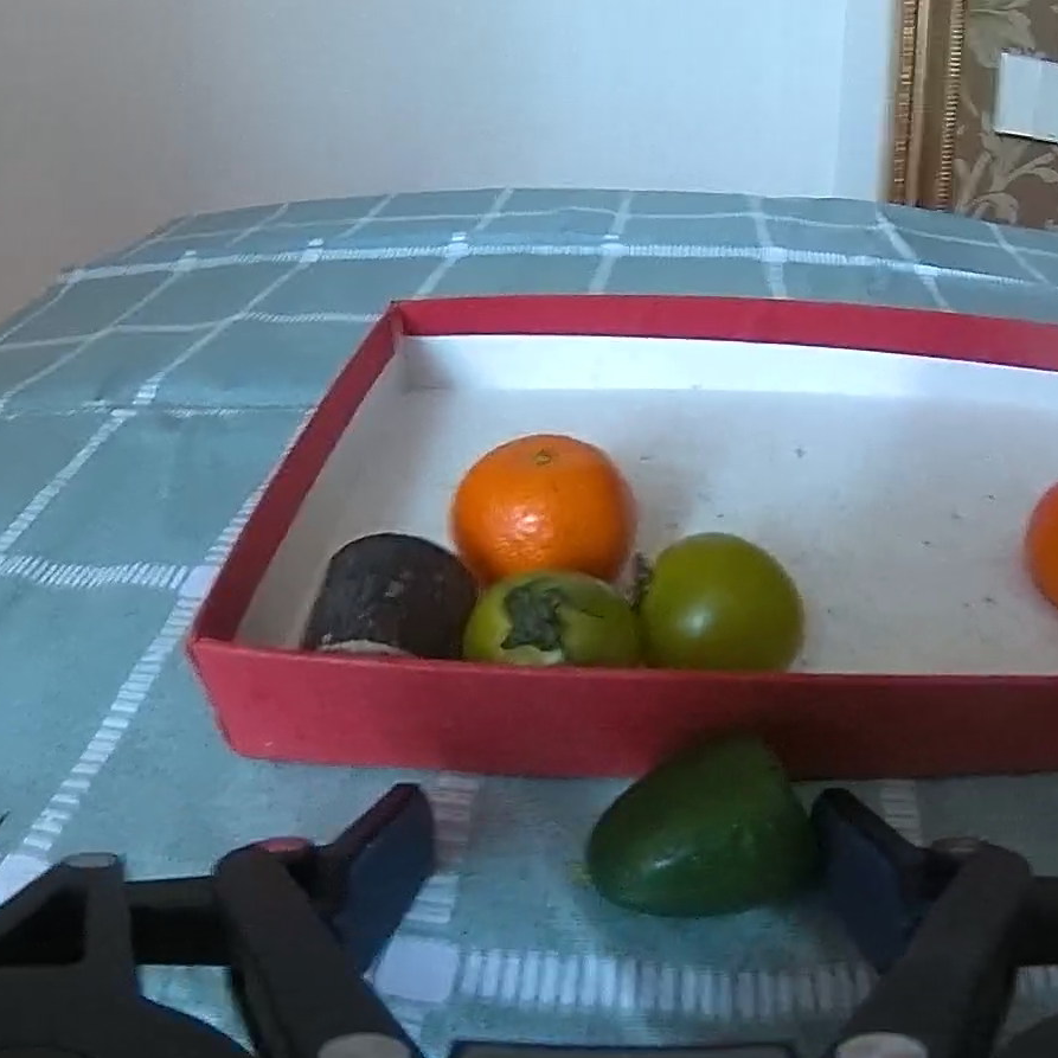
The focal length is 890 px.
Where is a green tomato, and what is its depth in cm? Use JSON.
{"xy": [539, 616], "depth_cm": 16.0}
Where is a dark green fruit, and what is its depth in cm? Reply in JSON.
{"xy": [710, 831], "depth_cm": 13.7}
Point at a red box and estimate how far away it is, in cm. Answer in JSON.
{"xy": [315, 707], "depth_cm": 16.0}
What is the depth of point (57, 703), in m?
0.186
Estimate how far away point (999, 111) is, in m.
0.748
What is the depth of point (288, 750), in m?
0.171
